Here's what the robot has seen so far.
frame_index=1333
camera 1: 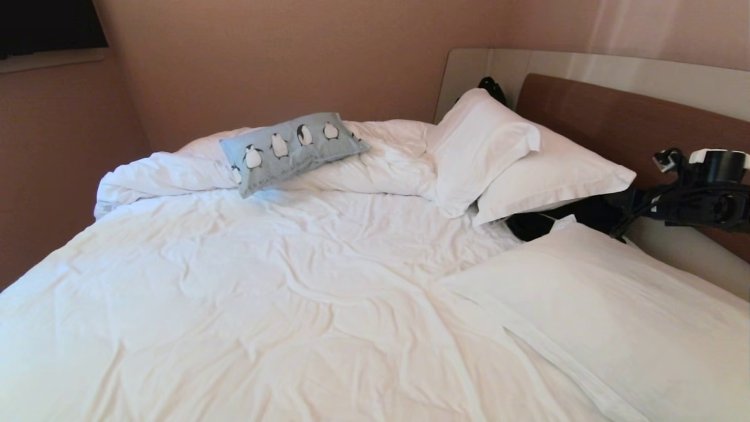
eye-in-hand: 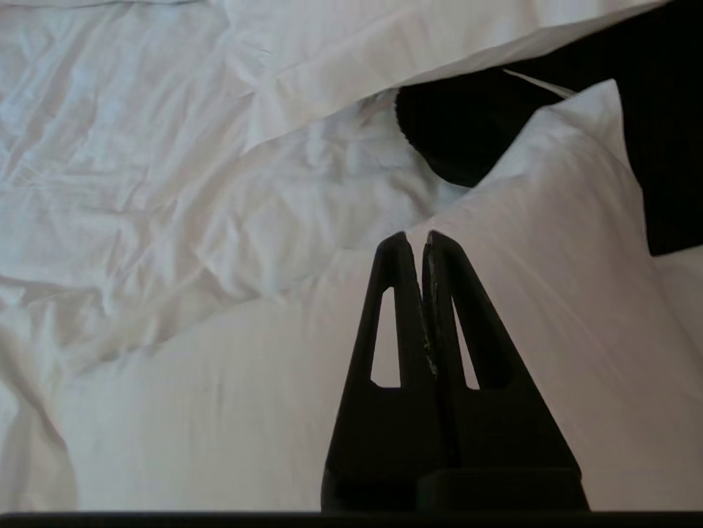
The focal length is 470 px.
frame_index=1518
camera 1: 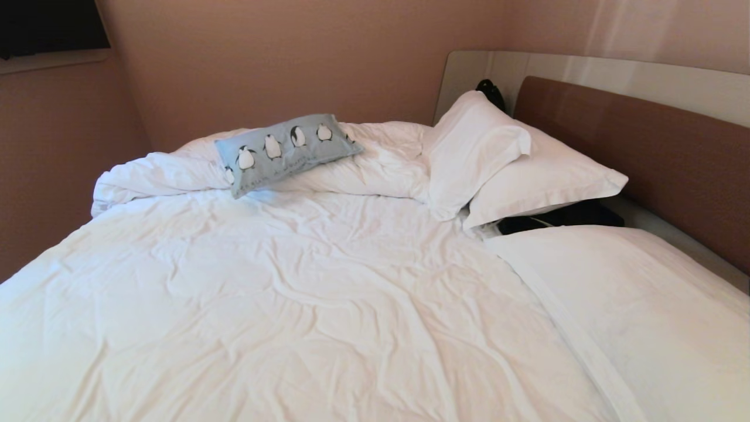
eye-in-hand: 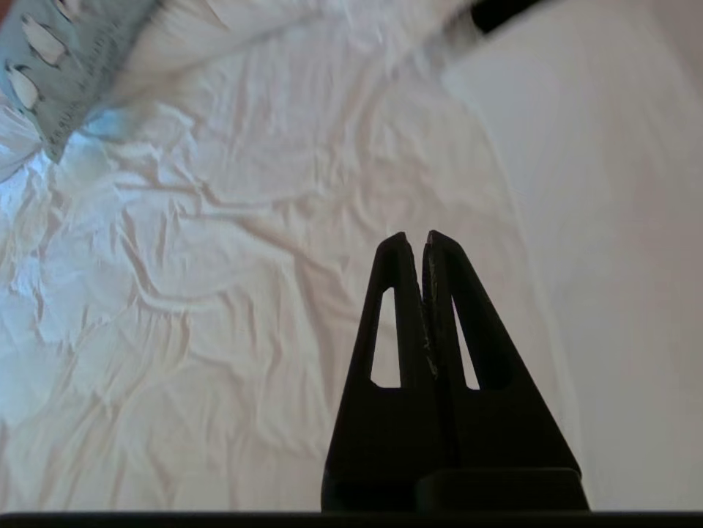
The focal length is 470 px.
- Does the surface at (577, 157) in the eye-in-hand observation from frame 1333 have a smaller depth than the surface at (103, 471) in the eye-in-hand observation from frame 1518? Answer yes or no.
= Yes.
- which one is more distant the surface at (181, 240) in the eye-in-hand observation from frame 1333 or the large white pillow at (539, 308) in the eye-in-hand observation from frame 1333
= surface at (181, 240) in the eye-in-hand observation from frame 1333
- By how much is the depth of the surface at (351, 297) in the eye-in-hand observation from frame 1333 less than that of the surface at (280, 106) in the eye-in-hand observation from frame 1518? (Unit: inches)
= 26.5
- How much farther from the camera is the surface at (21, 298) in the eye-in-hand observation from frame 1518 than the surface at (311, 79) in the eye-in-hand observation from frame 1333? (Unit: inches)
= 28.4
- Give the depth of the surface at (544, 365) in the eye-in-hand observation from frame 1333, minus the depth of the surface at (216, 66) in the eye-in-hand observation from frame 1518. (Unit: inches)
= -35.1
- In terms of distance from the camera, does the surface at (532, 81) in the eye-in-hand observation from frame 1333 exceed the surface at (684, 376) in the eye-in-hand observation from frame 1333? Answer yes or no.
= Yes.
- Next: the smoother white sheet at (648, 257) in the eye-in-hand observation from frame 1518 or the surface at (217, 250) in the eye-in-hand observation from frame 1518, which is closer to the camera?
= smoother white sheet at (648, 257) in the eye-in-hand observation from frame 1518
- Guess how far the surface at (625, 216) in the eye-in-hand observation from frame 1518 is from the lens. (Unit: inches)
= 14.2
